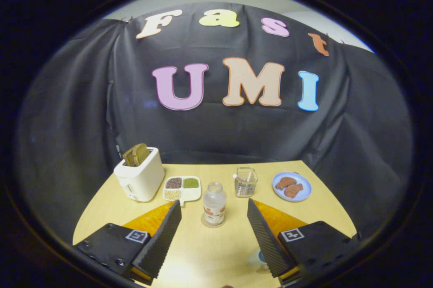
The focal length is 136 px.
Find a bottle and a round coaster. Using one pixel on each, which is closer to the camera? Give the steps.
Bottle: at (214, 203), depth ≈ 30.3 cm
Round coaster: at (212, 223), depth ≈ 34.9 cm
Depths: 30.3 < 34.9
Closer: bottle
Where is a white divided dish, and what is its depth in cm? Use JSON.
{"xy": [182, 189], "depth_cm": 48.2}
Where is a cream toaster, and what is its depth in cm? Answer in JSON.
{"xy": [139, 178], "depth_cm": 37.6}
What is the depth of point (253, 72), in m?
0.595
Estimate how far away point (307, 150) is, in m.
0.814
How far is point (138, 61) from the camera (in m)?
0.510
